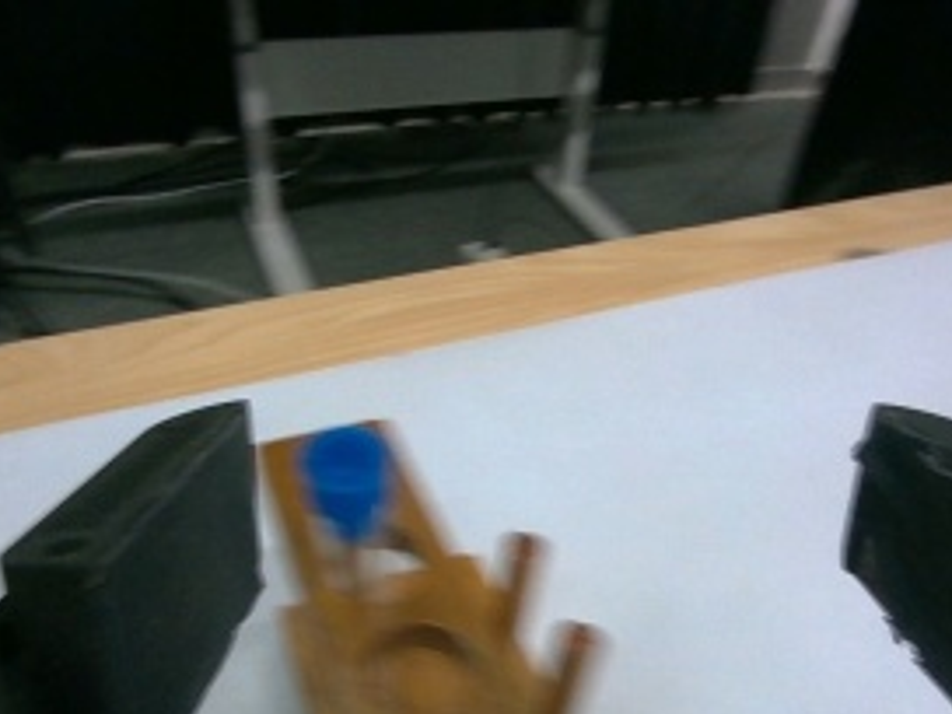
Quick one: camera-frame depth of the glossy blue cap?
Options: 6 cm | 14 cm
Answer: 14 cm
